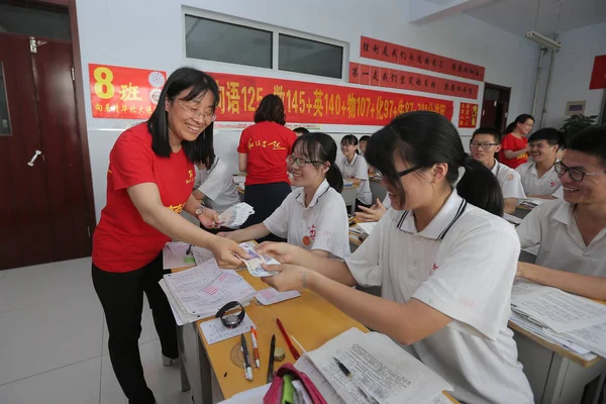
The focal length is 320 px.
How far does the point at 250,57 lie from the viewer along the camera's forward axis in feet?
12.8

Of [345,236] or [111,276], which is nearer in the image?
[111,276]

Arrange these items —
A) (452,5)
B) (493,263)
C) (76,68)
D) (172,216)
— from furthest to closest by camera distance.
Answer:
1. (452,5)
2. (76,68)
3. (172,216)
4. (493,263)

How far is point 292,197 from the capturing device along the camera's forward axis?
181 centimetres

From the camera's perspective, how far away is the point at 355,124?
491 centimetres

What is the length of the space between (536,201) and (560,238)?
5.92ft

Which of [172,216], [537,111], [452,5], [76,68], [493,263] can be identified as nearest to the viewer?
[493,263]

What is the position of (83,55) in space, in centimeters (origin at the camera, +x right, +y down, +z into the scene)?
(-203, -136, 293)

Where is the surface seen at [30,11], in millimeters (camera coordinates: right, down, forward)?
(-2493, -1744, 2902)

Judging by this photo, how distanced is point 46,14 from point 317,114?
3065mm

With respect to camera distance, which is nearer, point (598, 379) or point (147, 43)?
point (598, 379)

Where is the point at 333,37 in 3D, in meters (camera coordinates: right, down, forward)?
(0.43, -2.27, 4.38)

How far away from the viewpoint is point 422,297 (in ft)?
2.44

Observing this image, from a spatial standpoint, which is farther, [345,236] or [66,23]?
[66,23]

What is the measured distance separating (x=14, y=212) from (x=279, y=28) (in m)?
3.49

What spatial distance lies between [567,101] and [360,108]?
5.35m

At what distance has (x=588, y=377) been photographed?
45.5 inches

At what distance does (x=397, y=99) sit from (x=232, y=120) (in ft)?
9.54

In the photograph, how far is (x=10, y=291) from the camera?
8.75 feet

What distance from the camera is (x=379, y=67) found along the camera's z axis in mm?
4926

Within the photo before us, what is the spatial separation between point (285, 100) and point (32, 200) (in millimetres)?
2952

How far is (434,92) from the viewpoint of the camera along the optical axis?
18.7 feet

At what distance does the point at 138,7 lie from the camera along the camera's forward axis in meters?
3.09
